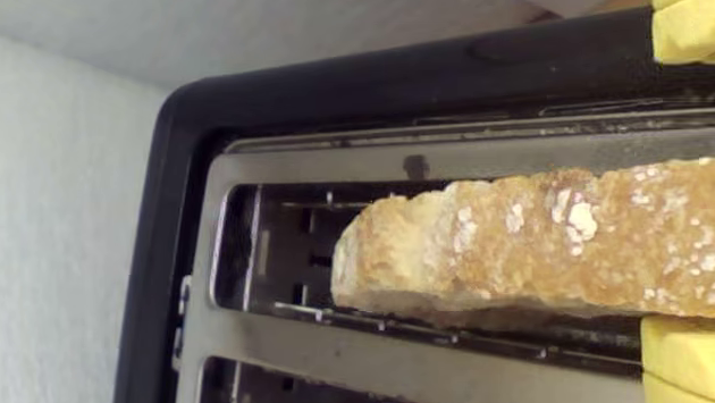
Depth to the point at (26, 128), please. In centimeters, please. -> 47.9 centimeters.
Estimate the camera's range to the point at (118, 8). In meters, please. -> 0.472 meters.
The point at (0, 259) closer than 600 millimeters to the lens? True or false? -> True.
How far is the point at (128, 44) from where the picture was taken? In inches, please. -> 19.9 inches.
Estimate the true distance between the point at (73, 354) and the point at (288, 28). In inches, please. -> 9.2 inches.
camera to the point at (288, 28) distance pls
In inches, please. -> 20.3 inches.
